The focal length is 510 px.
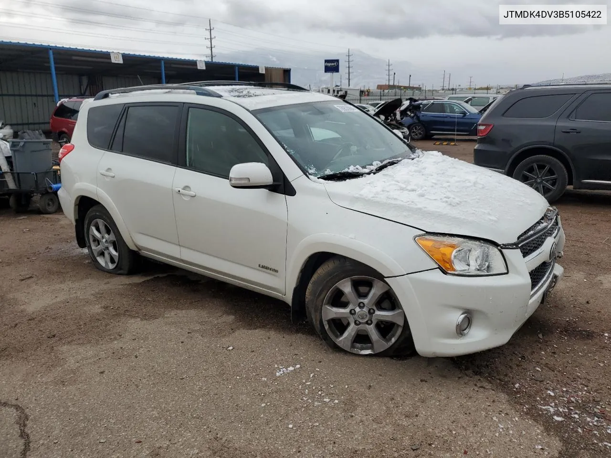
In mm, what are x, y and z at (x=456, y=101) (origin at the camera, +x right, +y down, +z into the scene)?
(5849, -4925, 19688)

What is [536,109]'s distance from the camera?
7582 millimetres

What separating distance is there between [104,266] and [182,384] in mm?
2455

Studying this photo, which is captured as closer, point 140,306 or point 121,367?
point 121,367

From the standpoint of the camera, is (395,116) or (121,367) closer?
(121,367)

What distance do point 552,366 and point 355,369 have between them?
47.2 inches

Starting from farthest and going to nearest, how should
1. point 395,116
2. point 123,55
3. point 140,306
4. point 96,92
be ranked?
point 96,92, point 123,55, point 395,116, point 140,306

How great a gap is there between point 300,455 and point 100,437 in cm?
104

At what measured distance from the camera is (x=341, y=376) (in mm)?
3025

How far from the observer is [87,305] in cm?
429

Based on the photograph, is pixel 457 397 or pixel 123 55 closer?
pixel 457 397

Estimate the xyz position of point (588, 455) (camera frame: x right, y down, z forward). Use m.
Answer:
(1.30, 1.04, 2.33)

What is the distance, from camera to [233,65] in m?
29.4

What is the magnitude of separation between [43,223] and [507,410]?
7.02 m

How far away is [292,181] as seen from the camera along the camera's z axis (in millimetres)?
3346

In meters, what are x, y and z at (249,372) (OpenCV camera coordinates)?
(-0.34, 0.88, 3.12)

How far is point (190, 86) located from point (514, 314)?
3031mm

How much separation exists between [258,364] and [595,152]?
6.14m

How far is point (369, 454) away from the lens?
7.84 feet

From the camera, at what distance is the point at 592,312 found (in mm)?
3867

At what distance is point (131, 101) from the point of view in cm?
461

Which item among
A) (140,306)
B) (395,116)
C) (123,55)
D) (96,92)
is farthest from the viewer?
(96,92)

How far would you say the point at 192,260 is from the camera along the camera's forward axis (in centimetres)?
403
